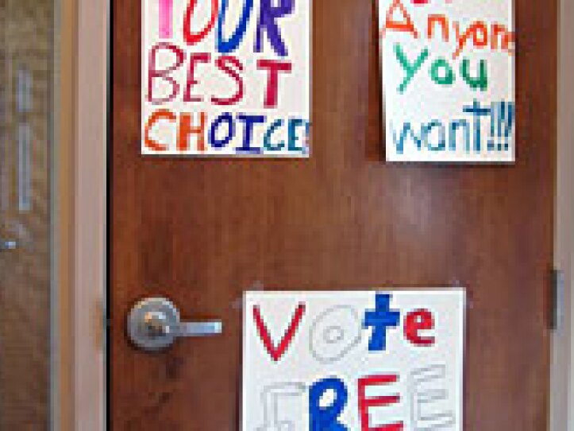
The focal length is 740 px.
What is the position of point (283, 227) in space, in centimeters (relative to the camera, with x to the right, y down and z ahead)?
(-1, 2, 124)

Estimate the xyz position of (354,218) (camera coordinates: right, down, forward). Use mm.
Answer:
(115, 5, 1266)

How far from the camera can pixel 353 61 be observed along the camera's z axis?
4.11ft

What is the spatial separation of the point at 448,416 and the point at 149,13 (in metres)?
0.85

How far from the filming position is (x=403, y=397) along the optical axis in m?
1.29

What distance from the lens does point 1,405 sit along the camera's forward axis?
129 cm

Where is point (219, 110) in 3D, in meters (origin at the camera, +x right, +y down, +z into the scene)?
(-0.11, -0.17, 1.21)

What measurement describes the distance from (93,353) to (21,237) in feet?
0.82

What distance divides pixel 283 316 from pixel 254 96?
14.5 inches

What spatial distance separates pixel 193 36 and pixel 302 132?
0.23m

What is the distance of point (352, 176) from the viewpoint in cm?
126

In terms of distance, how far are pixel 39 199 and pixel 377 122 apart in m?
0.58

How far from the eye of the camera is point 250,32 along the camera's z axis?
1.22 meters

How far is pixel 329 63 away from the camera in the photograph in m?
1.24

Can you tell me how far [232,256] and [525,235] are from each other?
0.53 meters

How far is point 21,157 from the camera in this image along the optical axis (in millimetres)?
1263

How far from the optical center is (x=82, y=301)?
118 cm

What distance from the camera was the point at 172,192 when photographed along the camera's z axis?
1209mm
